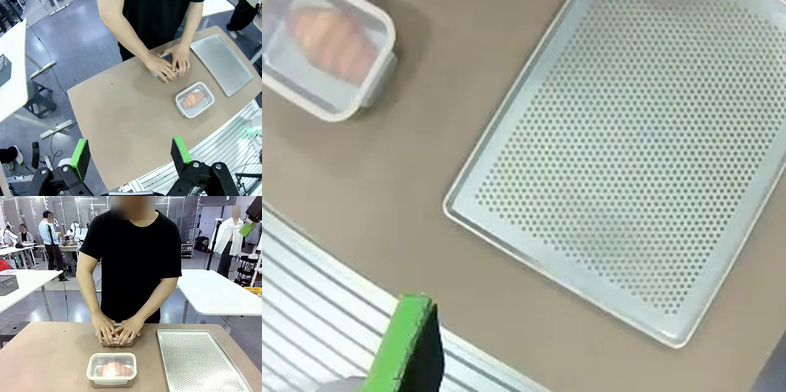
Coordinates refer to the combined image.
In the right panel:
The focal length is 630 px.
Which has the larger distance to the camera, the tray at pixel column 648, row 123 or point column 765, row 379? point column 765, row 379
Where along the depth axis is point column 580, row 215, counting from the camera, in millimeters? 683 mm
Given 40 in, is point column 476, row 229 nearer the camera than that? yes
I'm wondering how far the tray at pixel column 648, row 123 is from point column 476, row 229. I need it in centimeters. 22.2 cm
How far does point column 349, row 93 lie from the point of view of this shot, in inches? 28.0 in
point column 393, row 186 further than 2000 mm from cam no
